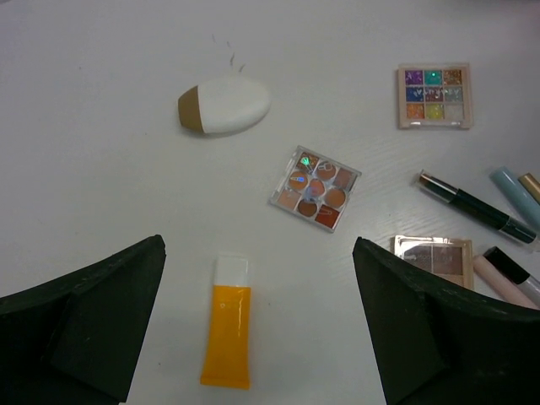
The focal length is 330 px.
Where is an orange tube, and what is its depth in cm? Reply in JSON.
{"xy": [225, 364], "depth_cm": 29.7}
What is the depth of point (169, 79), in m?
0.386
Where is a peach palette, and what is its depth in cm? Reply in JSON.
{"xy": [314, 190], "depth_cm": 33.3}
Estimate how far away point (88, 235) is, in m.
0.353
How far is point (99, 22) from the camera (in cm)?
41.9
